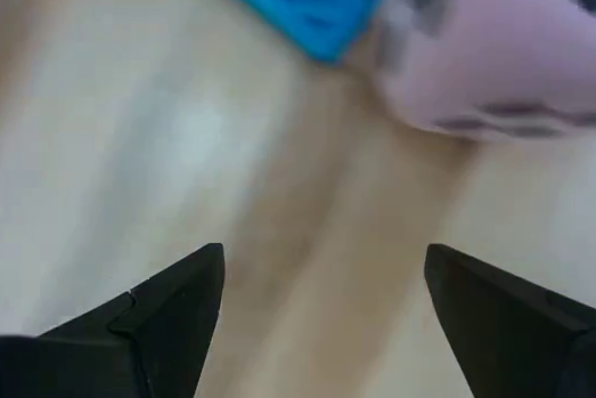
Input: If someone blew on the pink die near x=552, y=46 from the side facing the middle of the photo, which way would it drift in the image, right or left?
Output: Right
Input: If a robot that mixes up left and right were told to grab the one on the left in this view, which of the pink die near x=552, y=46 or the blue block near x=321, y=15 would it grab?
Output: The pink die
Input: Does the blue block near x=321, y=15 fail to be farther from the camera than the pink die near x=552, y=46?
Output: No
